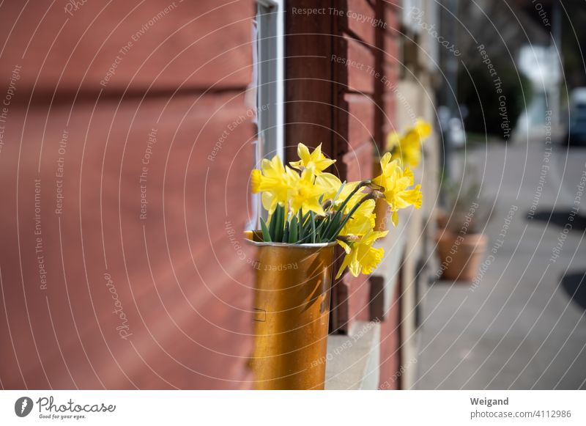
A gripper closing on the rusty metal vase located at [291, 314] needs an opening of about 0.11 m.
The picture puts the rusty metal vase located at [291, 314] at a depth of 1.65 m.
